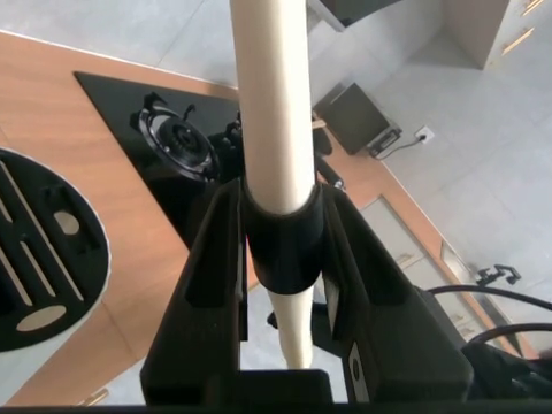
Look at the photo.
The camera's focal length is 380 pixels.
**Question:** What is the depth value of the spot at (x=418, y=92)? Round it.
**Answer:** 1.9 m

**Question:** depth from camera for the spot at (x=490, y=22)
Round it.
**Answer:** 1.3 m

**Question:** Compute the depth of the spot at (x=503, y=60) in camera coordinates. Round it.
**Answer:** 1.8 m

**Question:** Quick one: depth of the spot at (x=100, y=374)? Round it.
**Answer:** 0.4 m

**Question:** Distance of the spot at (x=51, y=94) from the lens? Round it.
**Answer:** 0.6 m

